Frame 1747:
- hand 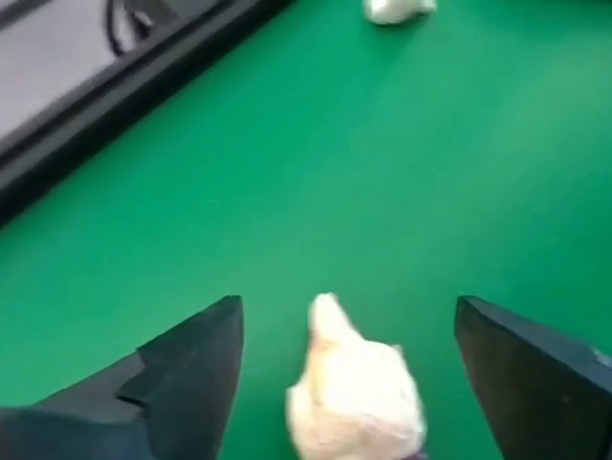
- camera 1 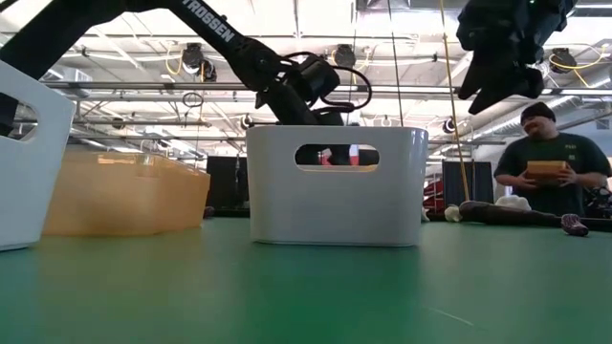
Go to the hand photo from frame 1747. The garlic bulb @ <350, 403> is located 3.2 cm from the end effector's fingertips.
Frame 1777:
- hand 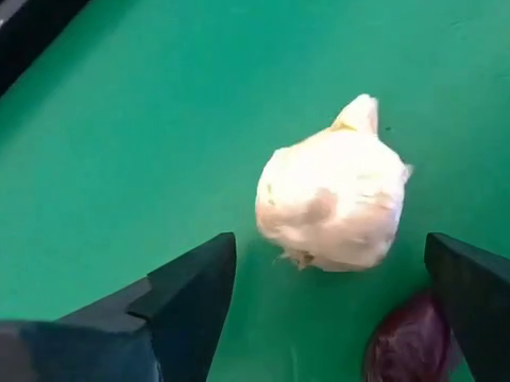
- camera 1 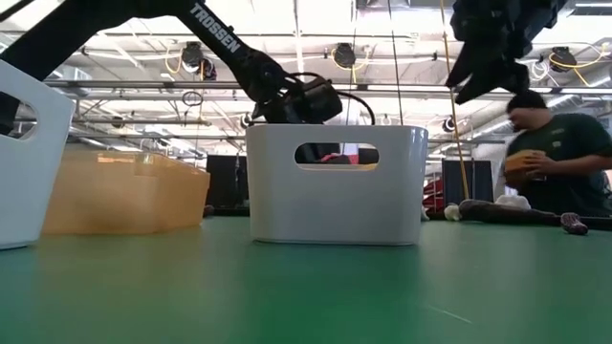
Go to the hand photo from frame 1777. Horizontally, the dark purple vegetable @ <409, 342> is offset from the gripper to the right.
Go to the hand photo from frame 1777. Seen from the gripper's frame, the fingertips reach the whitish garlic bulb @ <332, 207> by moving 0.2 cm to the left, 2.0 cm up and 1.0 cm back.
